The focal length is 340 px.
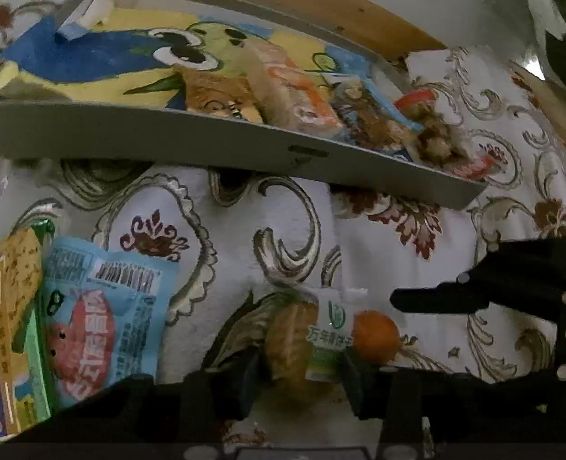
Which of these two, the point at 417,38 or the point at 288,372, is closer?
the point at 288,372

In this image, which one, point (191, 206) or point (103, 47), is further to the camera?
point (103, 47)

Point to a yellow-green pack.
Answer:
(2, 336)

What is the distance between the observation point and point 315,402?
15.3 cm

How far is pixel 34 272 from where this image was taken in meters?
0.111

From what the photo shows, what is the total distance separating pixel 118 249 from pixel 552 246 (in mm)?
225

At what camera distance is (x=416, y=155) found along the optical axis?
11.77 inches

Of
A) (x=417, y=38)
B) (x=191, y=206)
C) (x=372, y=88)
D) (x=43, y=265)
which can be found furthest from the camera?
(x=417, y=38)

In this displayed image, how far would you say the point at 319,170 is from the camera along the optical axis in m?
0.203

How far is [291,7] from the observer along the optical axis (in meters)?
0.371

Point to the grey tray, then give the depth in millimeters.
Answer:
(230,145), 172 millimeters

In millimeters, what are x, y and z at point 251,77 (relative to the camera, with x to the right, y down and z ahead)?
(-25, -116, 237)

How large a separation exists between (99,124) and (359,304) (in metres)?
0.179

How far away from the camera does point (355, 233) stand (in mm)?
218

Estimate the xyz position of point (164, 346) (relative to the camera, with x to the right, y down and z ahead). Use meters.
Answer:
(-0.050, 0.047, 0.128)

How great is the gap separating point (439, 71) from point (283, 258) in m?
0.351

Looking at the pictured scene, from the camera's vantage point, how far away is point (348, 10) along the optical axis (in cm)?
39.2

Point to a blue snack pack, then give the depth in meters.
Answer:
(102,327), 0.118 meters

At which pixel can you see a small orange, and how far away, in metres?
(376, 336), 0.177 metres

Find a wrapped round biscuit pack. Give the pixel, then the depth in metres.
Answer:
(294,350), 0.142 metres

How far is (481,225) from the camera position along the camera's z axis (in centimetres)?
30.4

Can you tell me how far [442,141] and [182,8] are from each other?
0.305m
